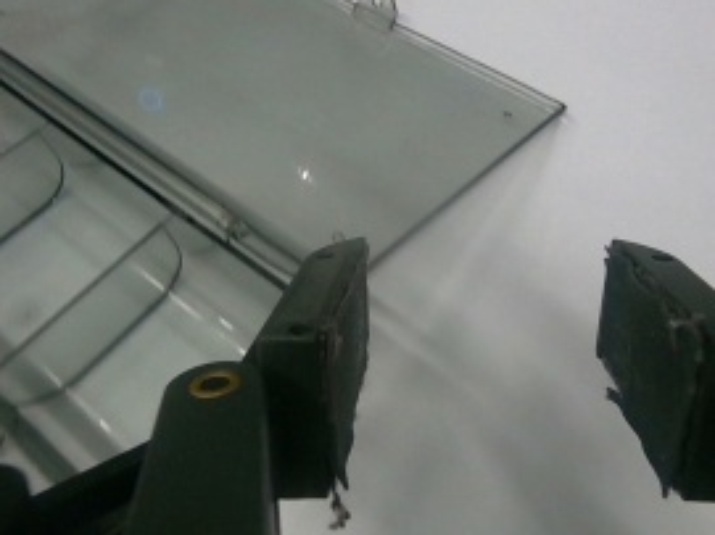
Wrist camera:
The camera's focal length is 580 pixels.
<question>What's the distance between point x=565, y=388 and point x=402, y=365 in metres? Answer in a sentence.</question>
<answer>Going straight from point x=565, y=388 to point x=402, y=365 covers 0.046 m.</answer>
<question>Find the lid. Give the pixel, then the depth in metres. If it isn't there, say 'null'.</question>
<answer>x=241, y=90, 0.226 m</answer>
